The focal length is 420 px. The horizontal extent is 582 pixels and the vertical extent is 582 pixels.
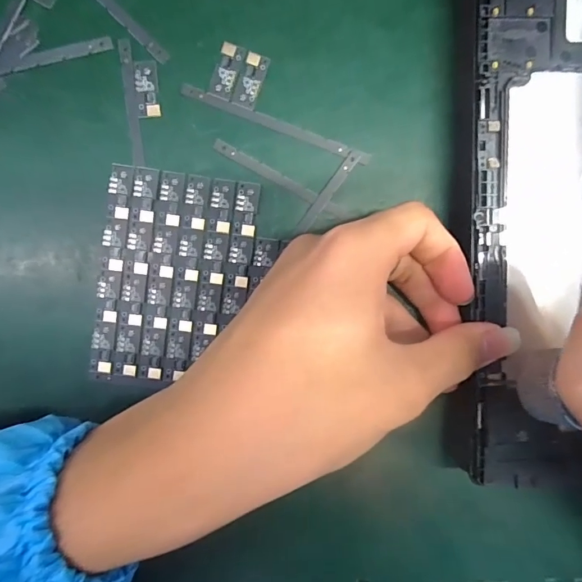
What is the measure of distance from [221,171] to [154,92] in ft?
0.16

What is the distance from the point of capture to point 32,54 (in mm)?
199

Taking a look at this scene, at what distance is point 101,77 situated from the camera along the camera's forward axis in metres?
0.20

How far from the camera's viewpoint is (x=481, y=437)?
0.19m

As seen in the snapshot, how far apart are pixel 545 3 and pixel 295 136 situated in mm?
119

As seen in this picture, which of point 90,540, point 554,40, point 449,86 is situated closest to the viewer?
point 90,540

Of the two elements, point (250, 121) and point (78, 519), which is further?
point (250, 121)

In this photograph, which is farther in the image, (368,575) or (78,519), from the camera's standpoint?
(368,575)

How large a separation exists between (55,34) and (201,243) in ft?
0.40

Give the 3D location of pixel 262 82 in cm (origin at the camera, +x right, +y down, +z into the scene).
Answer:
(-1.4, -10.0, 20.2)

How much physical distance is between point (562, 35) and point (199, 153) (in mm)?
168

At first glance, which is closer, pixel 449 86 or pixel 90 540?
pixel 90 540

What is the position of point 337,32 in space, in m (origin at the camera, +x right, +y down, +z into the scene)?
(0.023, -0.124, 0.202)

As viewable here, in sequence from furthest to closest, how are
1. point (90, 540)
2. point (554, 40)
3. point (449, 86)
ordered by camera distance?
point (449, 86) → point (554, 40) → point (90, 540)

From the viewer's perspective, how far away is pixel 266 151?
0.667ft

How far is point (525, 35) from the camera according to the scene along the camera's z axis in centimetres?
18.0

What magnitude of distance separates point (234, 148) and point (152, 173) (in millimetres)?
42

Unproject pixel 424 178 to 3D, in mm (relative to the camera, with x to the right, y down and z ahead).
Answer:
(67, -57, 210)

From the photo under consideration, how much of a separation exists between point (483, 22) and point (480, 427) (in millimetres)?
178

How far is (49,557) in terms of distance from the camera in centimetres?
12.3

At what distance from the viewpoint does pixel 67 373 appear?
207 millimetres

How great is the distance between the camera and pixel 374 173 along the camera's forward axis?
20.9 cm

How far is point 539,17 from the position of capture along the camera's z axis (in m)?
0.18
